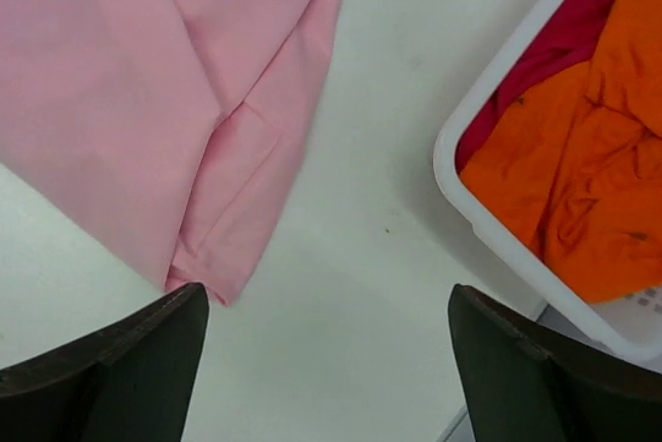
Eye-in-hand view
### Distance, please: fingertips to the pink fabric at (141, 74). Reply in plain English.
Measured from the fingertips, the pink fabric at (141, 74) is 257 millimeters away.

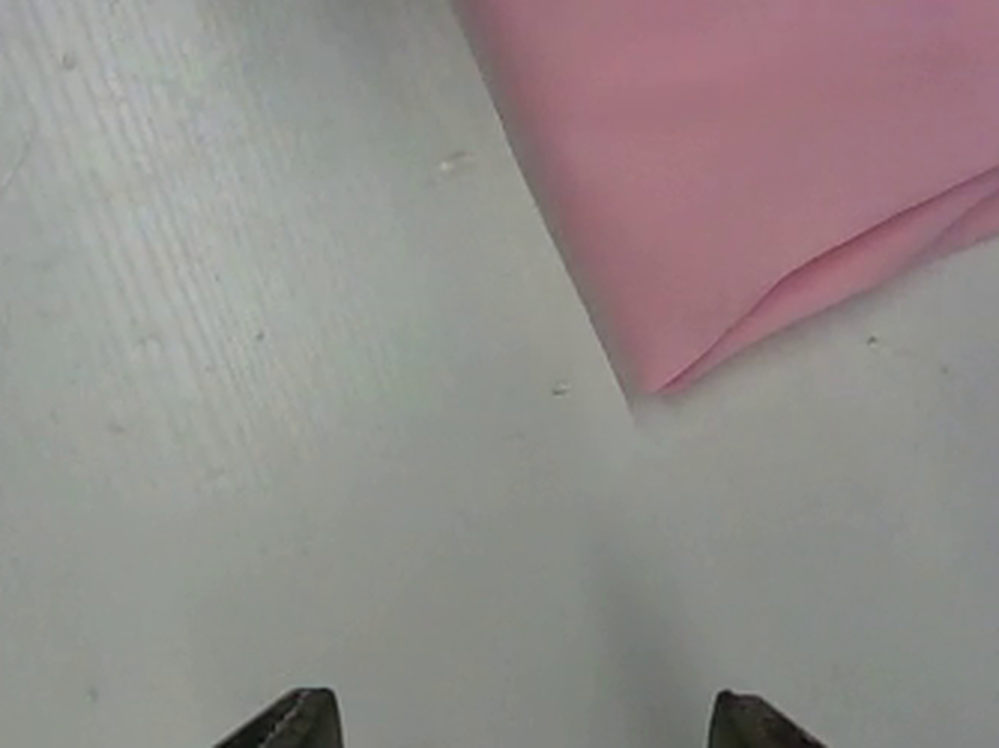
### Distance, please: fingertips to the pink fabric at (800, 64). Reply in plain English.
Measured from the fingertips, the pink fabric at (800, 64) is 162 millimeters away.

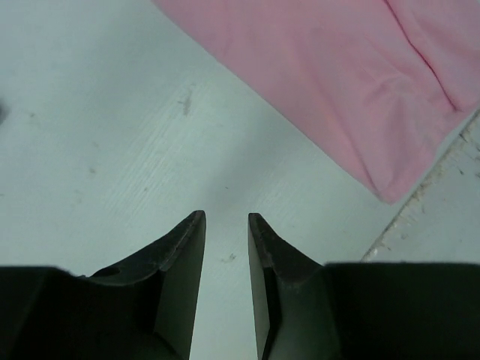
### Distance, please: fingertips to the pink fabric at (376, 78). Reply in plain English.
Measured from the fingertips, the pink fabric at (376, 78) is 294 millimeters away.

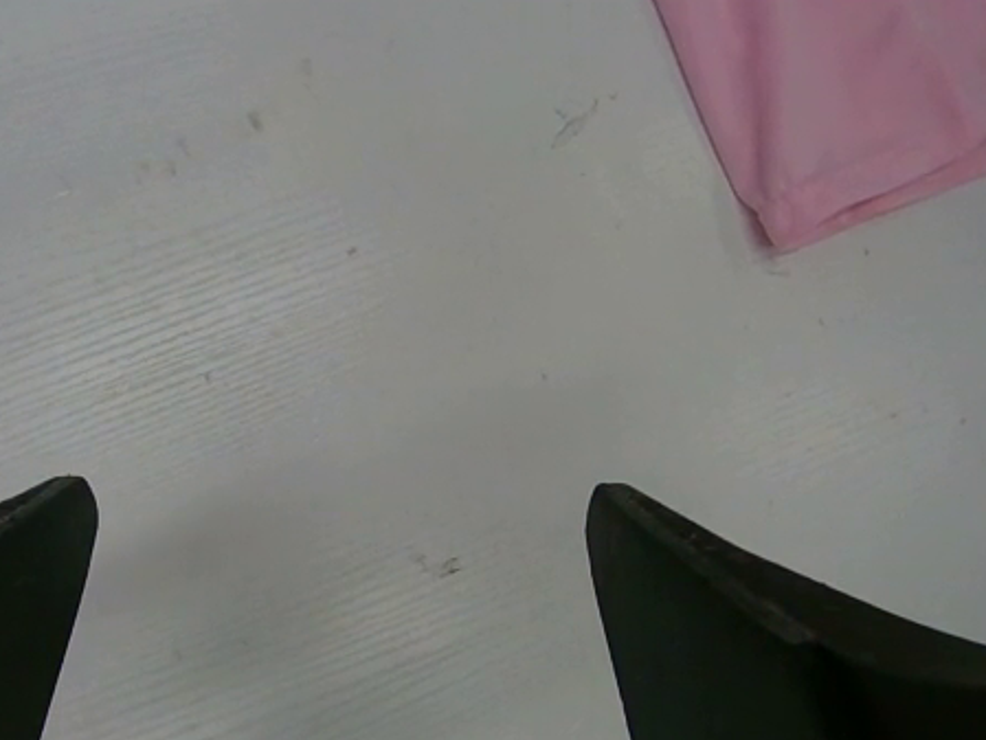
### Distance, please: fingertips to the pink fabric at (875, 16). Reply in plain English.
Measured from the fingertips, the pink fabric at (875, 16) is 369 millimeters away.

